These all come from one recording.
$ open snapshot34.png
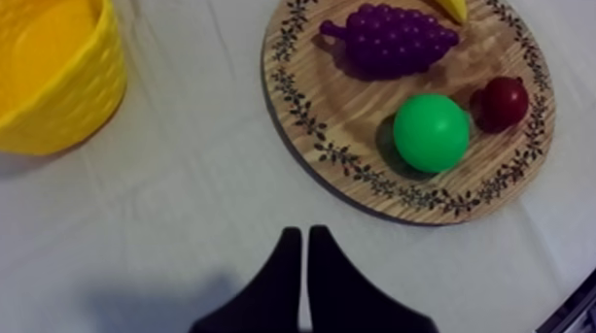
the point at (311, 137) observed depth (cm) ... 34
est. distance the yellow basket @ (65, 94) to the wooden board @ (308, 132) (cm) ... 21
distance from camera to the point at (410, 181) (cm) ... 33
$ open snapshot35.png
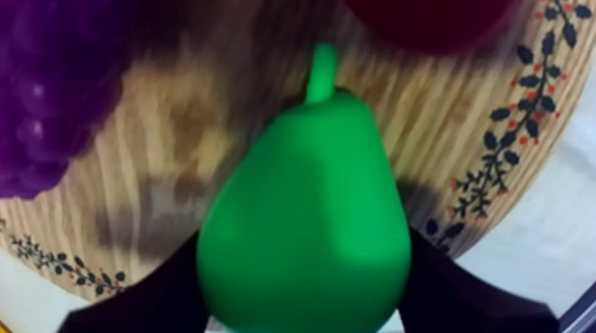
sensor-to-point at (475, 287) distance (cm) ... 8
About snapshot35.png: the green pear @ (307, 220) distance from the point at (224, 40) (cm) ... 7
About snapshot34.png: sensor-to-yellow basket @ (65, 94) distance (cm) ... 25
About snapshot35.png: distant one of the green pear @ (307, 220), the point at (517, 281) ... point at (517, 281)
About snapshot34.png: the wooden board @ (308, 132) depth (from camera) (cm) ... 34
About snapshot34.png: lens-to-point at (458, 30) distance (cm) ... 39
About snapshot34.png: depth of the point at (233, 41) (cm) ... 38
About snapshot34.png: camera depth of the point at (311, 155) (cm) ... 33
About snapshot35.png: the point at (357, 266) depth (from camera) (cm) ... 9
